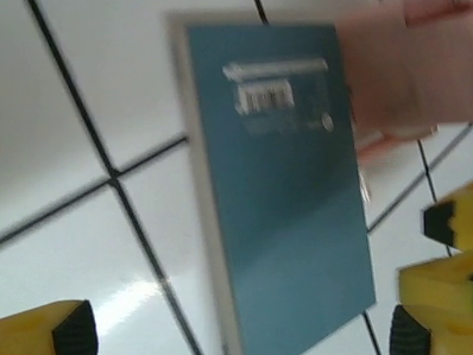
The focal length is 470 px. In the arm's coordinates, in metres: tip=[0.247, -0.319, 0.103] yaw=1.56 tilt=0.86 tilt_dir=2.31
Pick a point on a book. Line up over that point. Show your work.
Book: at (279, 188)
Spot straight below the gripper: (74, 271)
Gap right in the picture: about 0.085 m
Gap up in the picture: about 0.029 m
Picture right, in the arm's axes = (cos(yaw), sin(yaw)) = (cos(1.56), sin(1.56)) = (0.011, 1.000)
Picture up, in the arm's axes = (-sin(yaw), cos(yaw)) = (-1.000, 0.011)
Move = gap right * picture right + gap up * picture up = 0.085 * (0.011, 1.000) + 0.029 * (-1.000, 0.011) = (-0.028, 0.085) m
Goal = tip + move = (0.247, -0.319) + (-0.028, 0.085) = (0.219, -0.234) m
Length of the move = sqrt((-0.028)^2 + 0.085^2) = 0.089 m
Lined up before moving (within 0.02 m)? 0.089 >= 0.02, so no
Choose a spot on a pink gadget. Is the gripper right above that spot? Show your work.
Pink gadget: at (440, 64)
Spot straight below the gripper: (74, 271)
Gap right in the picture: about 0.140 m
Gap up in the picture: about 0.085 m
Picture right, in the arm's axes = (cos(yaw), sin(yaw)) = (cos(1.56), sin(1.56)) = (0.011, 1.000)
Picture up, in the arm's axes = (-sin(yaw), cos(yaw)) = (-1.000, 0.011)
Move = gap right * picture right + gap up * picture up = 0.140 * (0.011, 1.000) + 0.085 * (-1.000, 0.011) = (-0.083, 0.141) m
Goal = tip + move = (0.247, -0.319) + (-0.083, 0.141) = (0.164, -0.178) m
Length of the move = sqrt((-0.083)^2 + 0.141^2) = 0.164 m
Lined up (within 0.02 m)? 0.164 >= 0.02, so no
